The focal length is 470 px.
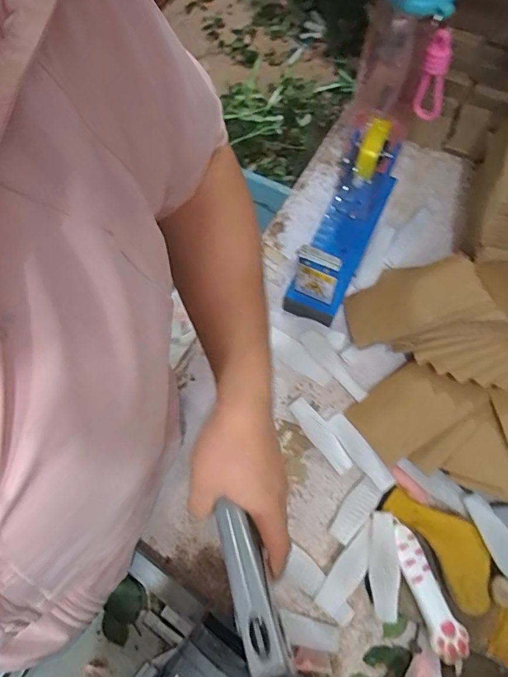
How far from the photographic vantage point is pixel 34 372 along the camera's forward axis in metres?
0.18

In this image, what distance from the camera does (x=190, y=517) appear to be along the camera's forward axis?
0.46 metres

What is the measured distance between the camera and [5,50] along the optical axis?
0.500 feet

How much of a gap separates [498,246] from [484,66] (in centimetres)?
21.1

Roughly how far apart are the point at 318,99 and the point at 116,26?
1.86 metres

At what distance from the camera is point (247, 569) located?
0.992 feet

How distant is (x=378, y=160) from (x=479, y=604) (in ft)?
1.37

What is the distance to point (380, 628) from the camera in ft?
1.39

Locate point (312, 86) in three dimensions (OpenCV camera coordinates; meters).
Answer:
(0.236, -1.025, 1.893)

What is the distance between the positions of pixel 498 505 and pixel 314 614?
0.664 ft

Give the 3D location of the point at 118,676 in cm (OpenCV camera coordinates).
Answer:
(-12.0, 30.0, 41.3)

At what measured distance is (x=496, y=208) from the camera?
1.449 ft

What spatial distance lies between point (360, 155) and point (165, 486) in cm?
38.8

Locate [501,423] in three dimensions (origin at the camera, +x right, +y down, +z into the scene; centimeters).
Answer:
(22.8, 7.8, 42.8)

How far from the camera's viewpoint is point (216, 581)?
1.447 feet

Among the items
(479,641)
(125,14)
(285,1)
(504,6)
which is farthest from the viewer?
(285,1)

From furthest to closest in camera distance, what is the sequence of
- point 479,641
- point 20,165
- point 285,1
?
point 285,1 > point 479,641 > point 20,165

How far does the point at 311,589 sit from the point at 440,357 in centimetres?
24.9

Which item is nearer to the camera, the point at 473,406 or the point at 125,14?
the point at 125,14

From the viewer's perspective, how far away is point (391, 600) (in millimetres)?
407

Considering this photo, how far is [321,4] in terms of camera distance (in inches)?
79.86

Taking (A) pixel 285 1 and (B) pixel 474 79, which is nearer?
(B) pixel 474 79

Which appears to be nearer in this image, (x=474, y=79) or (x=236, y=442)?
(x=236, y=442)
